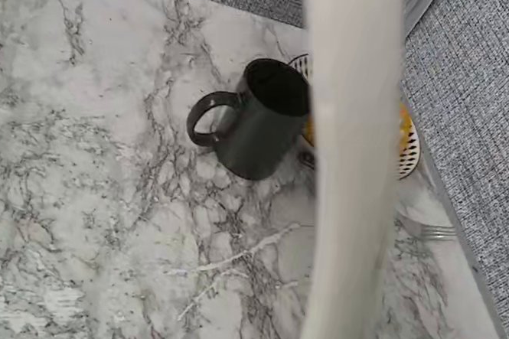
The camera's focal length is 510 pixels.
1. Guess the length of the black mug. I need it in centimetres.
12.0 centimetres
2. Verify: width of the black mug > 20 centimetres?
no
3. camera to the black mug distance pls
I need it in centimetres.
51.9 centimetres
